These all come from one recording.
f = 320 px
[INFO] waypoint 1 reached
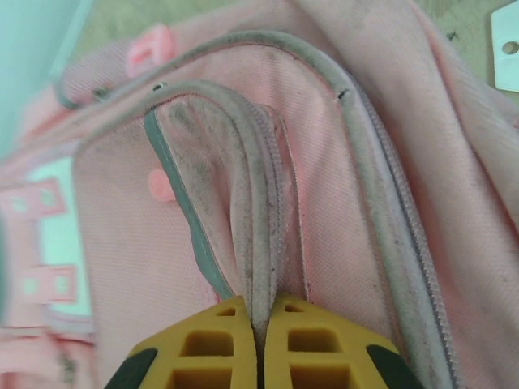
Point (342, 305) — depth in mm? 87
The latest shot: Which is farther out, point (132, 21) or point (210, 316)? point (132, 21)
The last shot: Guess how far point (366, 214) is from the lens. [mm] 85
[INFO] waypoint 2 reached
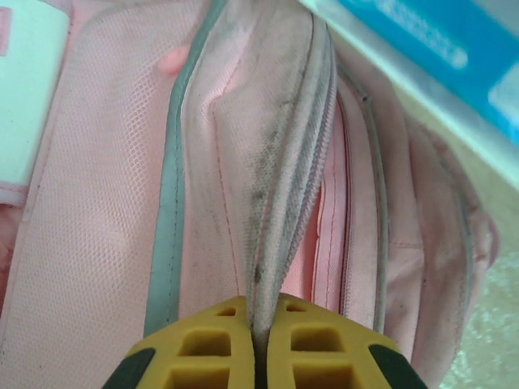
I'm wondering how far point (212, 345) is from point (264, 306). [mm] 15
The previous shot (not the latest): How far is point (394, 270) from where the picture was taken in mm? 80
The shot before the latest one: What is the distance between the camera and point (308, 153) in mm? 95
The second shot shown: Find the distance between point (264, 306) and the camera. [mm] 71
